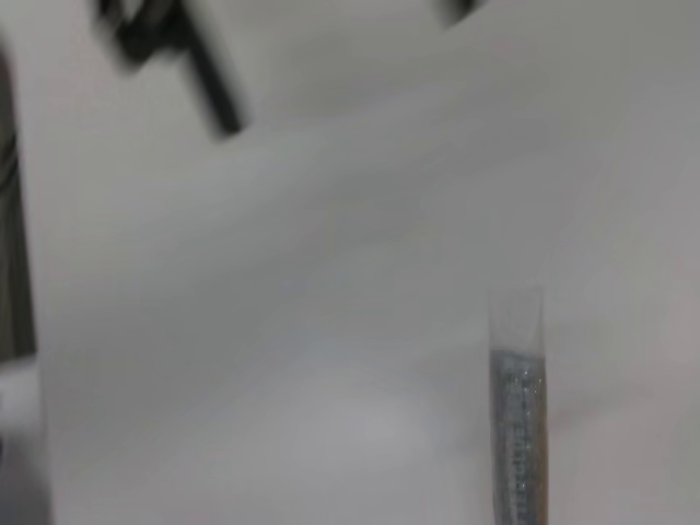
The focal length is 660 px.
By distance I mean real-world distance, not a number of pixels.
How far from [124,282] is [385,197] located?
4.60 inches

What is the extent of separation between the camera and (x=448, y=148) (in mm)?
279

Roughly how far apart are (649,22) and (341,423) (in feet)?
0.696

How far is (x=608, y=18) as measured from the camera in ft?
0.945

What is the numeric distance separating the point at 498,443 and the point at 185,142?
183mm

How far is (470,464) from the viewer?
9.83 inches

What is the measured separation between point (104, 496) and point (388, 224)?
0.156 metres

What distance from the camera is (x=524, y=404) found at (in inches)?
9.97

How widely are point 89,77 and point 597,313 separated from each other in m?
0.253

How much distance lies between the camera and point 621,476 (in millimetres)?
246

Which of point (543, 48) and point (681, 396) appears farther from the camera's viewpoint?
point (543, 48)

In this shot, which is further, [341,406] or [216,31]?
[216,31]

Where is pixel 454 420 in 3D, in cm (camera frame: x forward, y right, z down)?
(25.2, 3.7, 6.0)

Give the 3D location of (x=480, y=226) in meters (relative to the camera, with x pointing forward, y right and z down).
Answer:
(0.270, 0.050, -0.015)

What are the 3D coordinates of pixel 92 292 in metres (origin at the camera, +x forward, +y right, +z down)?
(0.284, -0.113, 0.012)

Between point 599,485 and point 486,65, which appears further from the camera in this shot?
point 486,65

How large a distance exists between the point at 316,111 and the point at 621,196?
132 mm

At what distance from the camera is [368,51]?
0.299 m

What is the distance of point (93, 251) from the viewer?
0.947 ft

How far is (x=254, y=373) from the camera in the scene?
267mm

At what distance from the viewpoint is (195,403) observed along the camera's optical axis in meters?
0.267
